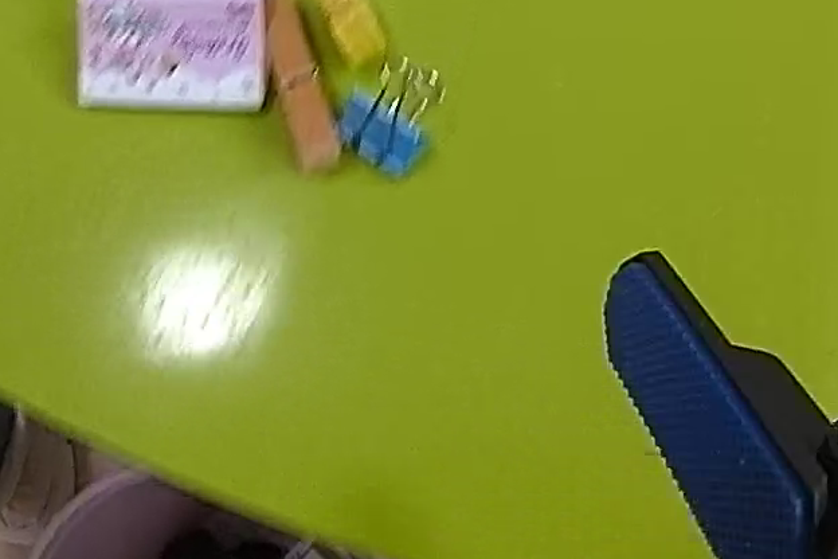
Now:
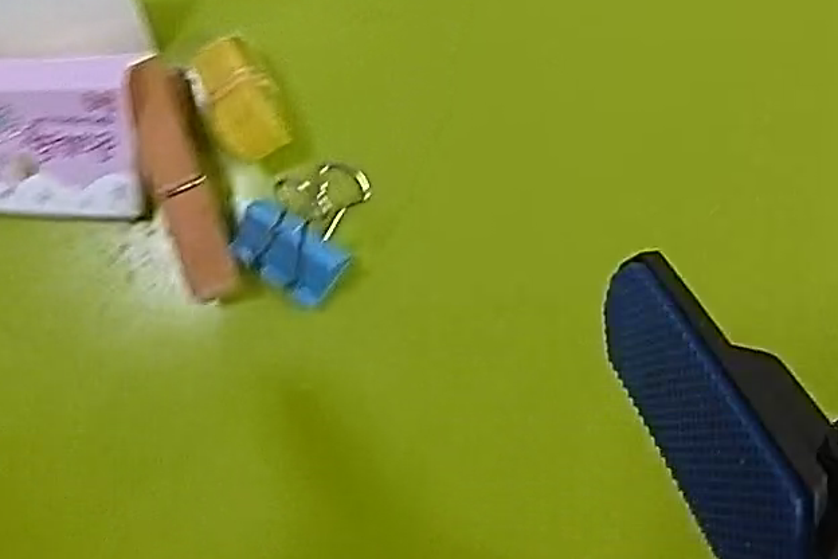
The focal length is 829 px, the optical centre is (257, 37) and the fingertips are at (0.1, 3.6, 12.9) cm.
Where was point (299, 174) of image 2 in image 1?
[392, 67]
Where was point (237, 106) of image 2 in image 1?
[348, 16]
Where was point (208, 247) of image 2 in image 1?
[317, 127]
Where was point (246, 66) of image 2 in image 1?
out of view
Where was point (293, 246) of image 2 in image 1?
[386, 124]
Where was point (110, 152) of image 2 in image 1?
[243, 51]
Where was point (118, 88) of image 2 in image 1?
[256, 0]
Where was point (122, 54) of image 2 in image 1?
out of view
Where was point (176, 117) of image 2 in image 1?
[298, 27]
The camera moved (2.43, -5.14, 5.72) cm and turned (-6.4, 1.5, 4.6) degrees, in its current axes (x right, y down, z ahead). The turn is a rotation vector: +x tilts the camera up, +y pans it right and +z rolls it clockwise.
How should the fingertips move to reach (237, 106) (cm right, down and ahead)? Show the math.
Match in image 1: (348, 16)
Lens distortion: small
Without the rotation = (348, 16) rotated by (6.4, -1.5, -4.6) degrees = (321, -83)
Shift in y = -83 − 106 = -189 px
Pixels from centre = -83 − 37 = -120 px
Depth = (focal length × move down − pixels from centre × move ahead) / shift = (829 × (-5.14) − (-120) × 5.72) / (-189) = (-4261.06 − (-686.4)) / (-189) = -3574.66 / (-189) = 18.9 cm
Right of the camera = (x − centre x) × depth / focal length = (237 − 257) × 18.9 / 829 = -0.5 cm
Down from the camera = (y − centre y) × depth / focal length = (106 − 37) × 18.9 / 829 = 1.6 cm
From the fingertips = (right, down, depth) − fingertips = (-0.5, 1.6, 18.9) − (0.1, 3.6, 12.9) = (-0.6, -2.0, 6.0) cm
Between the fingers? no
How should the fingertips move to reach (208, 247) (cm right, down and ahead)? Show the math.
Match in image 1: (317, 127)
Lens distortion: small
Without the rotation = (317, 127) rotated by (6.4, -1.5, -4.6) degrees = (298, 30)
Shift in y = 30 − 247 = -217 px
Pixels from centre = 30 − 37 = -7 px
Depth = (focal length × move down − pixels from centre × move ahead) / shift = (829 × (-5.14) − (-7) × 5.72) / (-217) = (-4261.06 − (-40.04)) / (-217) = -4221.02 / (-217) = 19.5 cm
Right of the camera ≈ -1.2 cm
Down from the camera ≈ 5.1 cm
From the fingertips = (right, down, depth) − fingertips = (-1.2, 5.1, 19.5) − (0.1, 3.6, 12.9) = (-1.3, 1.5, 6.6) cm
Between the fingers? no
